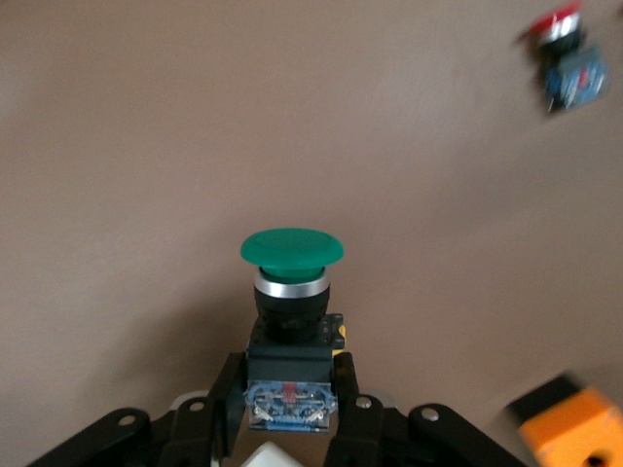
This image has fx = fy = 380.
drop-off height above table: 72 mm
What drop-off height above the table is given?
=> The drop-off height given is 72 mm.
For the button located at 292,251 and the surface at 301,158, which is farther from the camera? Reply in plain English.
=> Looks like the surface at 301,158.
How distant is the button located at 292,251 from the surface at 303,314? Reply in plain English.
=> Best guess: 1.0 in.
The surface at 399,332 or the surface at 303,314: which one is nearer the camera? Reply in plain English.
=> The surface at 303,314, by the look of it.
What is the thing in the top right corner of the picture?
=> a red push button
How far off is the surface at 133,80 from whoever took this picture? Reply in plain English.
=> The depth is 13.9 in.
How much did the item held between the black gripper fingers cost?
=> I can't tell its price from the photo.
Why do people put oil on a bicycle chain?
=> Oil reduces friction and wear and helps keep the chain from rusting.
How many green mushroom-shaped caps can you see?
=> There is one green mushroom-shaped cap.
